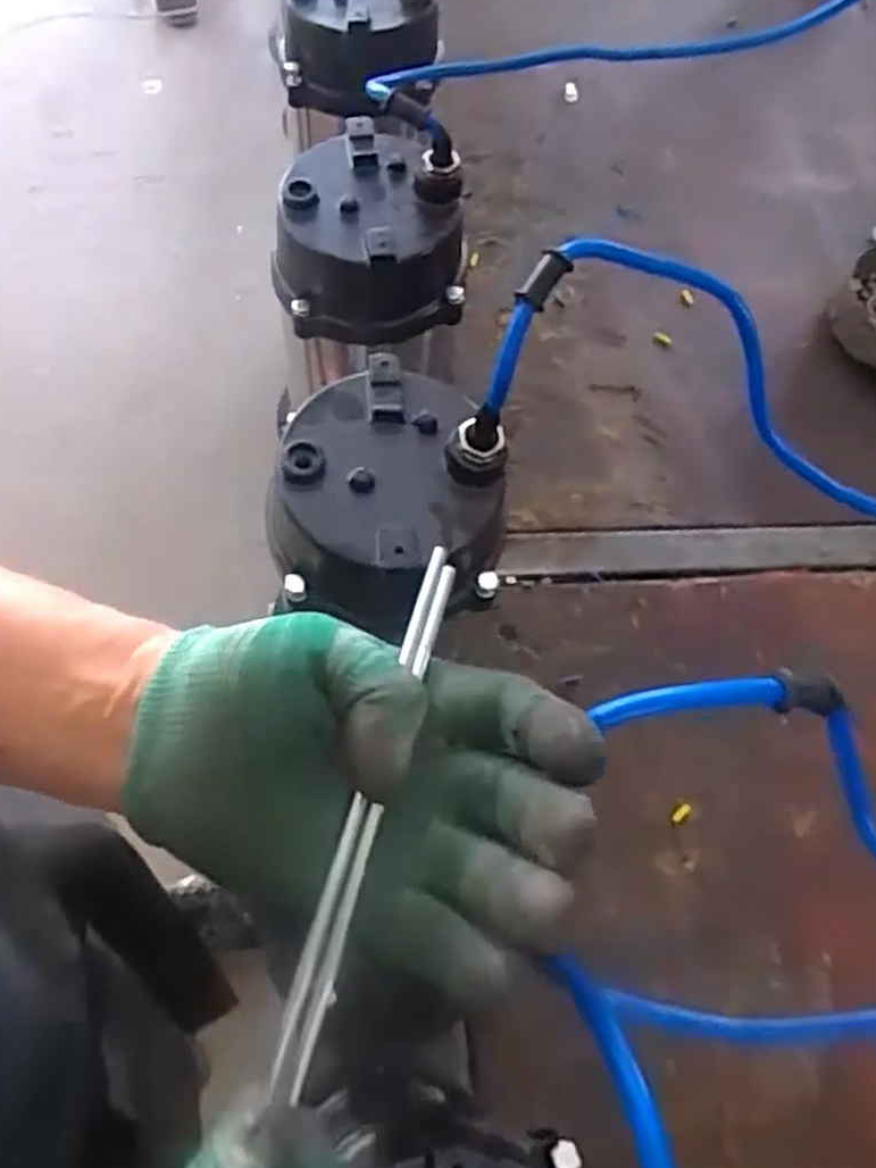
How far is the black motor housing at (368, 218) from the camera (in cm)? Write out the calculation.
Endpoints: (367, 117), (367, 347)
True size ≈ 14.1 cm
Apparent size = 347 − 117 = 230 px
Focal length ≈ 900 px
Depth = focal length × true size / apparent size = 900 × 14.1 / 230 = 55.2 cm
